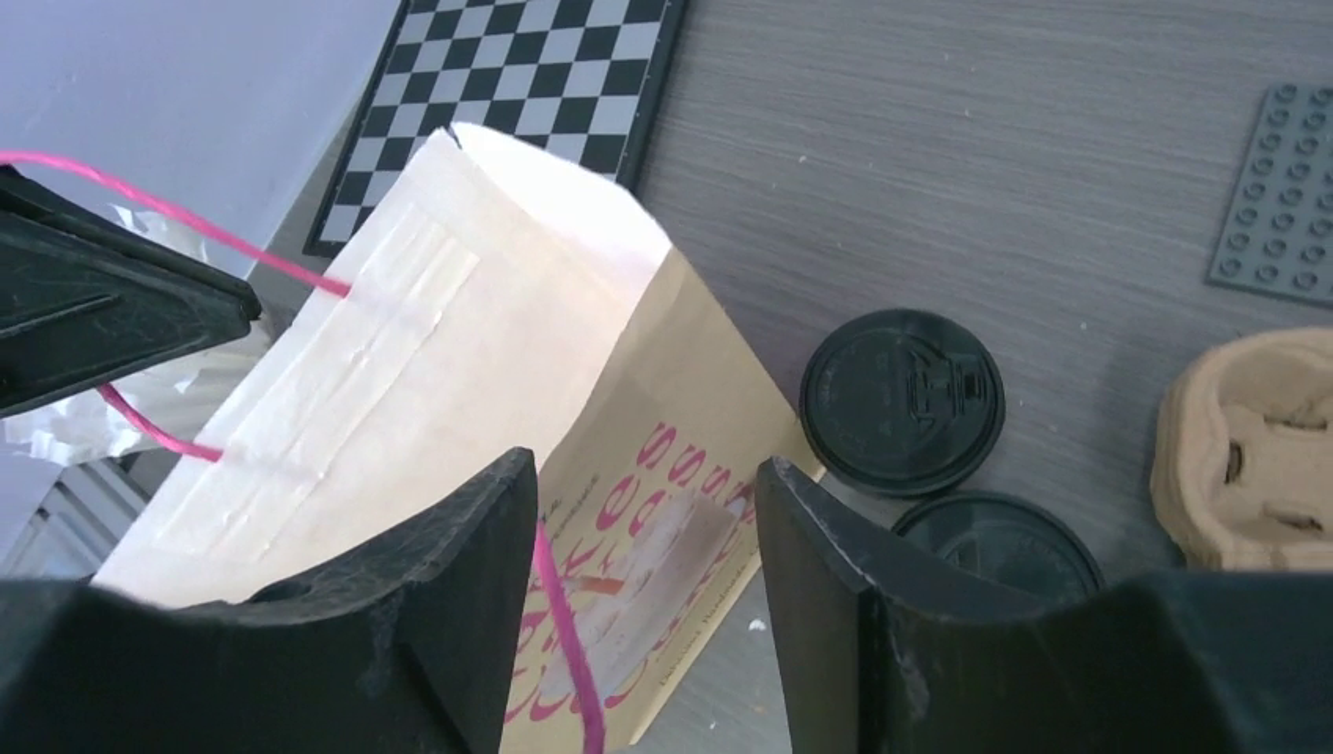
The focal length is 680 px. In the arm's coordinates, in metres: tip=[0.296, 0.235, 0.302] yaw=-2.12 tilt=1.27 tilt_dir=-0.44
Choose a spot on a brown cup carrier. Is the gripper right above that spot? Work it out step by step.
Brown cup carrier: pixel (1242, 464)
Where the gripper would land: (817, 583)
Error right in the picture: about 0.205 m
Error up in the picture: about 0.041 m
Picture right, in the arm's axes = (cos(yaw), sin(yaw)) = (cos(-2.12), sin(-2.12)) = (-0.522, -0.853)
Picture up, in the arm's axes = (-sin(yaw), cos(yaw)) = (0.853, -0.522)
Move = error right * picture right + error up * picture up = 0.205 * (-0.522, -0.853) + 0.041 * (0.853, -0.522) = (-0.072, -0.196) m
New position = tip + move = (0.296, 0.235) + (-0.072, -0.196) = (0.224, 0.039) m
Length of the move = sqrt((-0.072)^2 + (-0.196)^2) = 0.209 m
Lined up (within 0.02 m)? 0.209 >= 0.02, so no
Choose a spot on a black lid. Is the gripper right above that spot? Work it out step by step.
Black lid: pixel (899, 384)
Where the gripper would land: (817, 583)
Error right in the picture: about 0.059 m
Error up in the picture: about 0.075 m
Picture right, in the arm's axes = (cos(yaw), sin(yaw)) = (cos(-2.12), sin(-2.12)) = (-0.522, -0.853)
Picture up, in the arm's axes = (-sin(yaw), cos(yaw)) = (0.853, -0.522)
Move = error right * picture right + error up * picture up = 0.059 * (-0.522, -0.853) + 0.075 * (0.853, -0.522) = (0.033, -0.089) m
New position = tip + move = (0.296, 0.235) + (0.033, -0.089) = (0.329, 0.146) m
Length of the move = sqrt(0.033^2 + (-0.089)^2) = 0.095 m
Lined up (within 0.02 m)? 0.095 >= 0.02, so no
